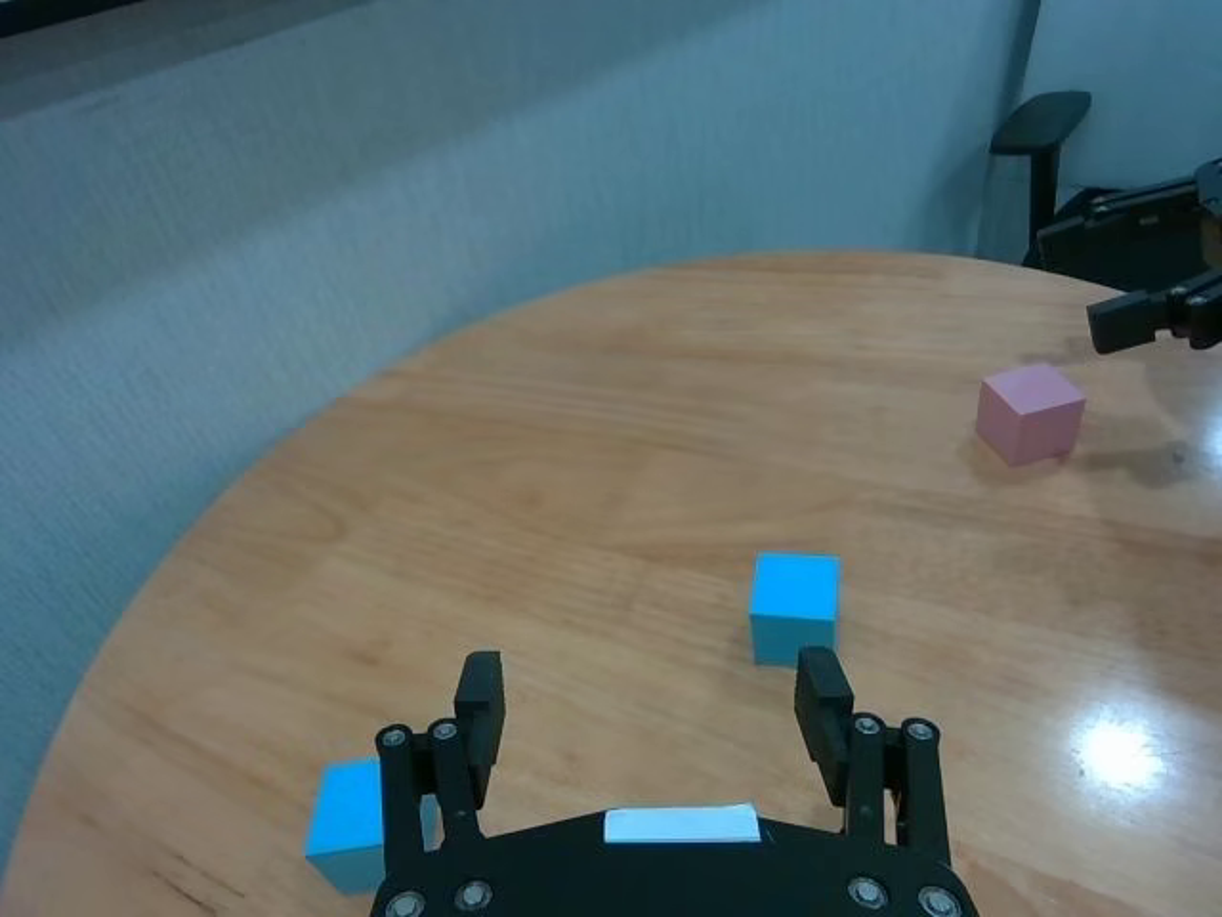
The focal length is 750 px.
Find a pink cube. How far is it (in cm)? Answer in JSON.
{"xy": [1028, 415], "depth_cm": 31.7}
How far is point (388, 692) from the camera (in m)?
0.311
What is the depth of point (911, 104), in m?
0.977
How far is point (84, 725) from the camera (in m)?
0.329
